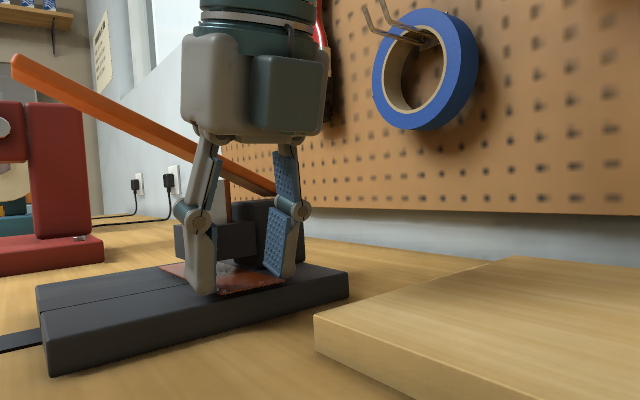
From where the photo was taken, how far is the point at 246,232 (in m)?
0.326

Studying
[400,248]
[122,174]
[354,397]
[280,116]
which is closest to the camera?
[354,397]

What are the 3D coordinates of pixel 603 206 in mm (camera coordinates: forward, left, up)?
(315, -211, -5)

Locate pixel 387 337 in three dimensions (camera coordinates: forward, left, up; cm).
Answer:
(18.1, -2.9, -5.9)

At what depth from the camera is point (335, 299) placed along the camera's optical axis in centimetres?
30.7

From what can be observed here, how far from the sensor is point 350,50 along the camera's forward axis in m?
0.532

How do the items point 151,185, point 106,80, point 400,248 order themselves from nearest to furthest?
point 400,248 → point 151,185 → point 106,80

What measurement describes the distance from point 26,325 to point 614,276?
388 mm

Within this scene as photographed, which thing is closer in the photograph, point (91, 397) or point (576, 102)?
point (91, 397)

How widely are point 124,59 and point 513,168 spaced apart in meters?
1.809

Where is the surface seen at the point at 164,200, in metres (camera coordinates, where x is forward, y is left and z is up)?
(1.344, 0.494, -0.002)

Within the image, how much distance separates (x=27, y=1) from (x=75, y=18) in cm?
25.1

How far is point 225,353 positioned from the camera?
0.225 m

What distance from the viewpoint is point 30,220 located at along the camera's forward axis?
3.204 feet

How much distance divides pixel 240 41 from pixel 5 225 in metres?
1.007

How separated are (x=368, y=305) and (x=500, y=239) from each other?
237mm

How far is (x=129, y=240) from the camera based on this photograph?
780 millimetres

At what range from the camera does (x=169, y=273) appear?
1.142 feet

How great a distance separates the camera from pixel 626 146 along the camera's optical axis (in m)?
0.300

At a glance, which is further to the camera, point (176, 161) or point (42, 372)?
point (176, 161)

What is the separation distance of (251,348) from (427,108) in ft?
0.883

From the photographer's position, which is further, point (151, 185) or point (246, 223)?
point (151, 185)

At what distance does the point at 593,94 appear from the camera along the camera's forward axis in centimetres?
31.5
